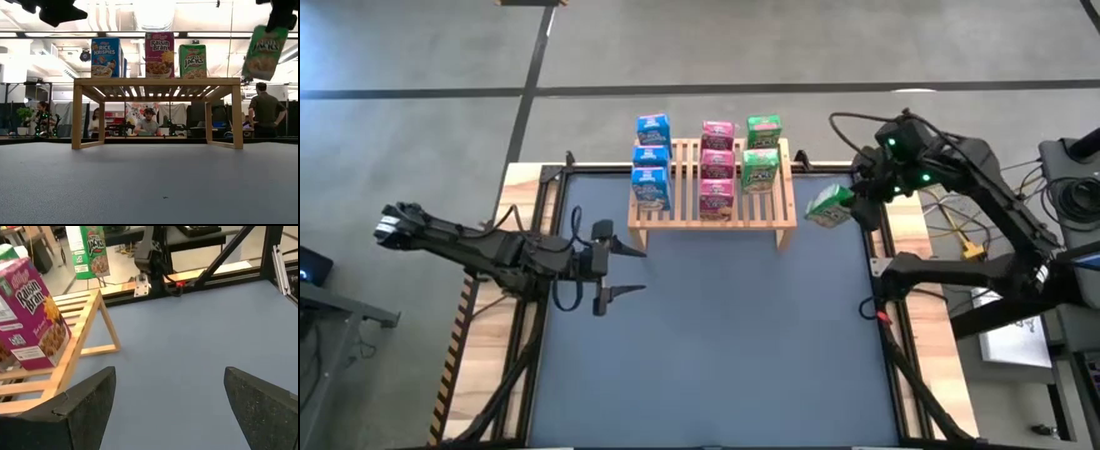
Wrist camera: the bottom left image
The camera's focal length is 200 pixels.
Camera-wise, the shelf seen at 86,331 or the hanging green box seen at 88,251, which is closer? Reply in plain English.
I'd say the shelf.
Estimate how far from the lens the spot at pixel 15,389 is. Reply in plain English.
It's about 0.243 meters away.
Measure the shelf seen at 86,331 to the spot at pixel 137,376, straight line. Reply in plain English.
Somewhere around 0.170 meters.
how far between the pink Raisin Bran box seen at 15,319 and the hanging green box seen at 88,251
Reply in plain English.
Somewhere around 0.255 meters.
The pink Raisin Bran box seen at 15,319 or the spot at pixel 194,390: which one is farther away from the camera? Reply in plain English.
The spot at pixel 194,390 is the farther one.
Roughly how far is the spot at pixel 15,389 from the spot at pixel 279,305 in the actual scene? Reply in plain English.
Somewhere around 0.613 meters.
